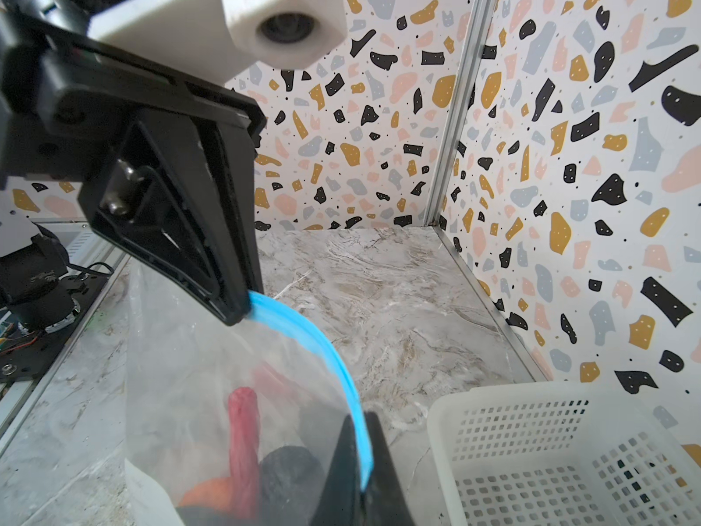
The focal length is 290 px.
Estimate how far pixel (19, 396) lies from pixel (455, 314) in the physical scene.
about 655mm

Estimate how far pixel (607, 348) lies from pixel (288, 203) in the physical scene.
about 690mm

Estimate how far pixel (621, 188) lies from pixel (472, 161) in the physical scene.
about 337mm

Distance of pixel (455, 314) from the lens?
about 561mm

Which is further off, pixel (538, 127) or pixel (607, 348)?
pixel (538, 127)

Pixel (288, 203) farther than pixel (621, 188) by?
about 409mm

Along the viewing direction, how far away is pixel (472, 161)?
about 670mm

